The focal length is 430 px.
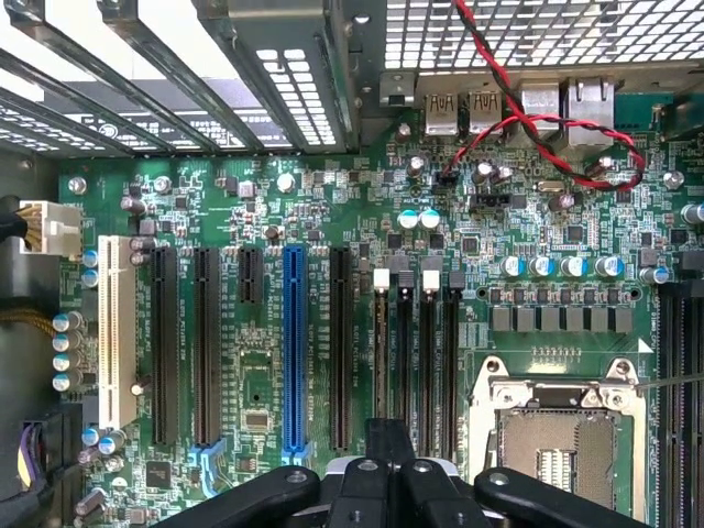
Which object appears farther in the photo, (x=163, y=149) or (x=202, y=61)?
(x=163, y=149)

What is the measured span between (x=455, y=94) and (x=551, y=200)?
6.2 cm

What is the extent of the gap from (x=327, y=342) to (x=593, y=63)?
0.501 feet

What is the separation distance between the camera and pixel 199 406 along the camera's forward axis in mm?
196

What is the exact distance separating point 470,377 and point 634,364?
0.237 ft

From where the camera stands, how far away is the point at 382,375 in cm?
19.0

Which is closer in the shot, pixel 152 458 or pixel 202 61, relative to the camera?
pixel 202 61

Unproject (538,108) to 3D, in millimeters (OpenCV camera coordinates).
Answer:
(72, -61, 164)

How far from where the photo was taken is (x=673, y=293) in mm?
180

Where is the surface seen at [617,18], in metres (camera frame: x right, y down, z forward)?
(0.078, -0.073, 0.125)

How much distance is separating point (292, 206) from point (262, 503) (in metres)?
0.13

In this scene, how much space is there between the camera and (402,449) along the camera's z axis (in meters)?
0.13

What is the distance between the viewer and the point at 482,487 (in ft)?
0.32

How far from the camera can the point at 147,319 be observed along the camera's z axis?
0.20 meters

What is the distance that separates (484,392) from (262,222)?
12.7cm

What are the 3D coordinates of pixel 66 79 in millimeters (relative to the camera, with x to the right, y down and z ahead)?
(-82, -54, 123)

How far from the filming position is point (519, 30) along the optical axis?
0.431 ft

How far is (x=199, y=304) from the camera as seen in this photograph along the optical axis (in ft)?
0.63

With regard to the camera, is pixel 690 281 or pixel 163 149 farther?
pixel 163 149

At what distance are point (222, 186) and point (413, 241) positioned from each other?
0.09 meters

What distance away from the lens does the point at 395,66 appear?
0.16m

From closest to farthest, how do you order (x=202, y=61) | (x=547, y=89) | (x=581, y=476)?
(x=202, y=61) → (x=547, y=89) → (x=581, y=476)

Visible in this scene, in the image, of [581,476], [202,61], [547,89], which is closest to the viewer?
[202,61]
